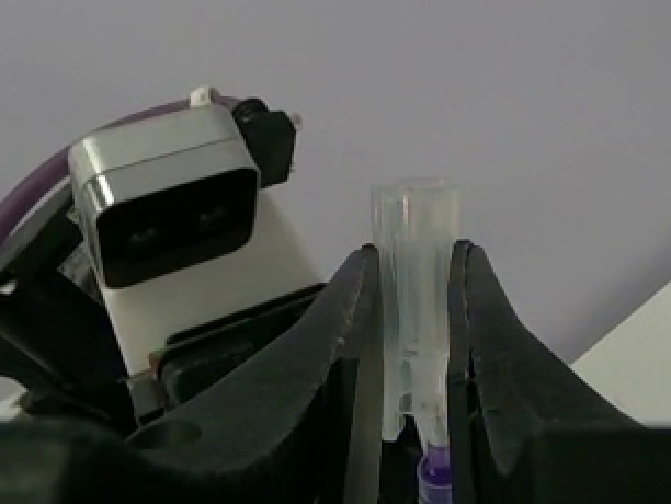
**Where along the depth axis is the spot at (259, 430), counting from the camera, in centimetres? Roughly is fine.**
approximately 8 cm

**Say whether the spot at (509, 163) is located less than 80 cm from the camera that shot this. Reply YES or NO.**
YES

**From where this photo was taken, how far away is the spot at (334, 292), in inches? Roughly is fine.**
approximately 5 in

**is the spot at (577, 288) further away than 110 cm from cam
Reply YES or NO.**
NO

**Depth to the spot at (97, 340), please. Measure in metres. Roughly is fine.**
approximately 0.30 m

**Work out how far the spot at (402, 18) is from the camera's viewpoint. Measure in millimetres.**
approximately 600 mm

